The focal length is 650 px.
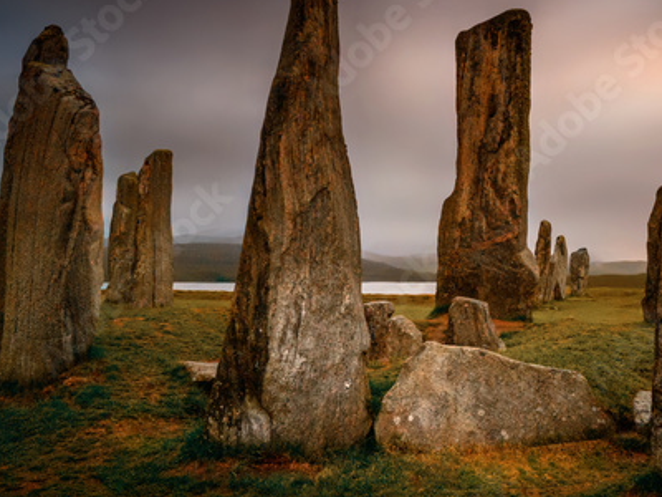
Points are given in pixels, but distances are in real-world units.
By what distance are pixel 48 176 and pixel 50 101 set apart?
1.35 metres

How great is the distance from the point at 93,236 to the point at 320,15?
21.5 feet

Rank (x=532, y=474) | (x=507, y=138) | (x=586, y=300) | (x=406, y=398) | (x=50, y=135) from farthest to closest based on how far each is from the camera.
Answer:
1. (x=586, y=300)
2. (x=507, y=138)
3. (x=50, y=135)
4. (x=406, y=398)
5. (x=532, y=474)

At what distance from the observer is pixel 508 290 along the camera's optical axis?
1750 cm

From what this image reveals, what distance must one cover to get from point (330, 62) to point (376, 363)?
6199mm

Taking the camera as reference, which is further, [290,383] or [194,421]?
[194,421]

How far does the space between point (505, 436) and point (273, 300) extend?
3282mm

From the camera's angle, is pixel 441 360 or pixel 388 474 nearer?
pixel 388 474

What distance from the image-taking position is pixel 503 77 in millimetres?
18181

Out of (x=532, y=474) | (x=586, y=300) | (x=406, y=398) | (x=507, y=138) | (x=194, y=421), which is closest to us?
(x=532, y=474)

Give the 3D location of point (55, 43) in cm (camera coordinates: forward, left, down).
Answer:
(1396, 498, -393)

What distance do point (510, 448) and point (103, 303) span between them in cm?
1832

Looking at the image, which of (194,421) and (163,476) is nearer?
(163,476)

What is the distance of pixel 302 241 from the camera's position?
7.98 metres

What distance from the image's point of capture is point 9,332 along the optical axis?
39.4 feet

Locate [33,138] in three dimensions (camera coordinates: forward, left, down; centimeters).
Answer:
(1254, 476, -189)

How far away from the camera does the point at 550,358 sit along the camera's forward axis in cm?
1104

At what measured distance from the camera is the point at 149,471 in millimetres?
7639

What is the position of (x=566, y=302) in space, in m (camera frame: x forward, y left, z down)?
(29.01, -11.19, 2.61)

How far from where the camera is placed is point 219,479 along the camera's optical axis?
7.16 meters

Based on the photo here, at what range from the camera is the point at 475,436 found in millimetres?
7836

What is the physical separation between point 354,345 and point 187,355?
6581 mm

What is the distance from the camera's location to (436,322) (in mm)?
16105
